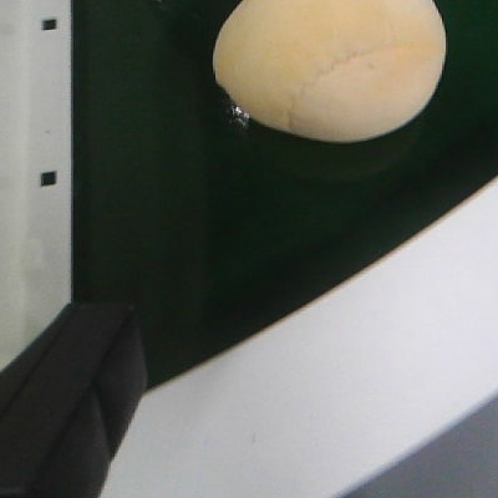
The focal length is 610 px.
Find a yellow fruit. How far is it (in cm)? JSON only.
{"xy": [331, 44], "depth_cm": 22.2}
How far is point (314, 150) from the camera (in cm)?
27.7
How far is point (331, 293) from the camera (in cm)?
24.9
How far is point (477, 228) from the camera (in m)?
0.259
